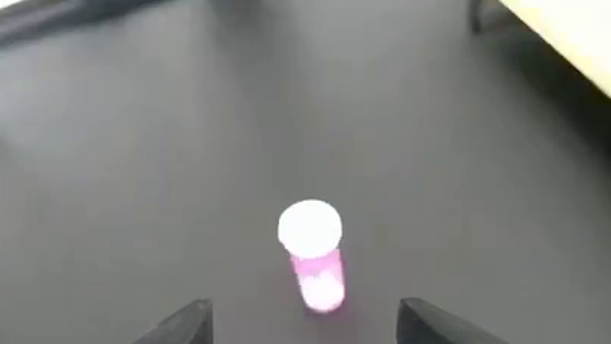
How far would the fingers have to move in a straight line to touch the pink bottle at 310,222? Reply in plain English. Estimated at 10.1 centimeters.
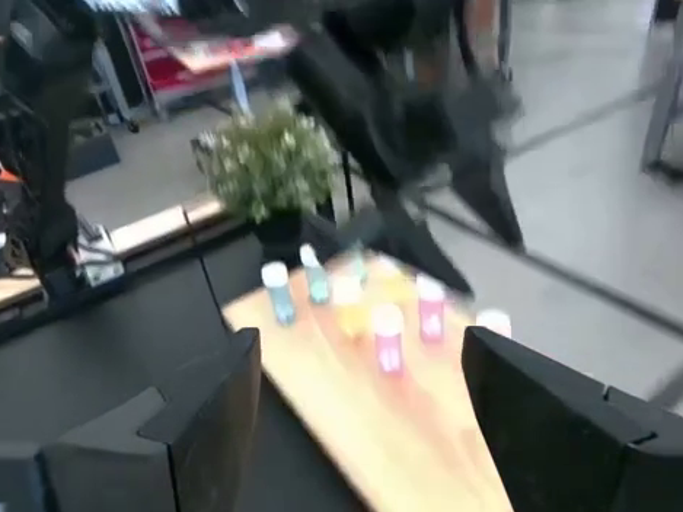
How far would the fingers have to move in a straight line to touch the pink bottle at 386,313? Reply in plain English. Estimated at 31.1 centimeters.
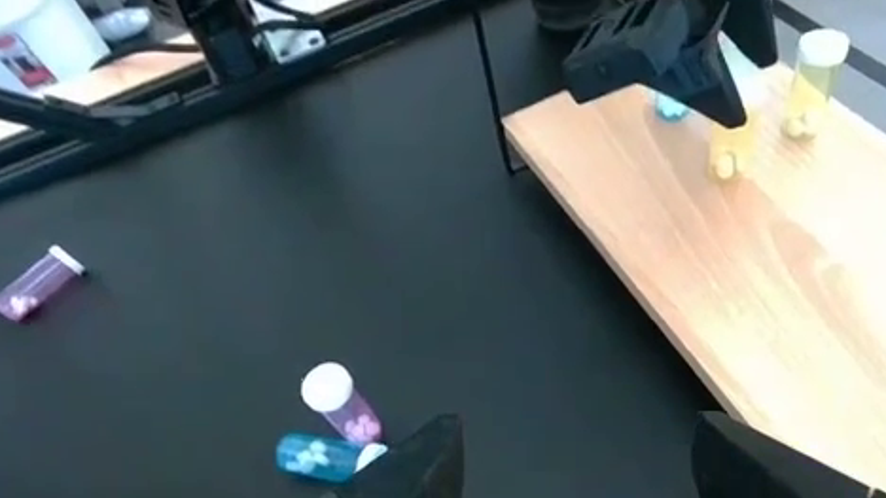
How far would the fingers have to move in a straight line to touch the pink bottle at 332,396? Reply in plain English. Estimated at 23.5 centimeters.
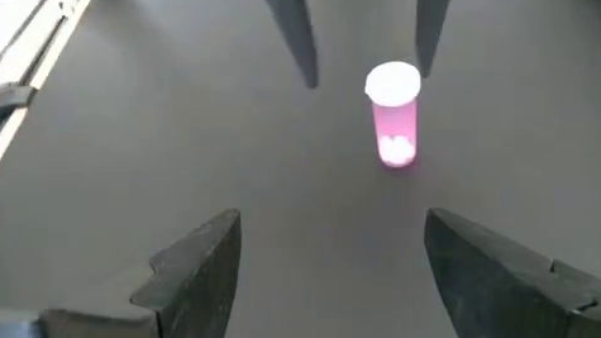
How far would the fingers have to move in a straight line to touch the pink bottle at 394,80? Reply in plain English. Estimated at 12.1 centimeters.
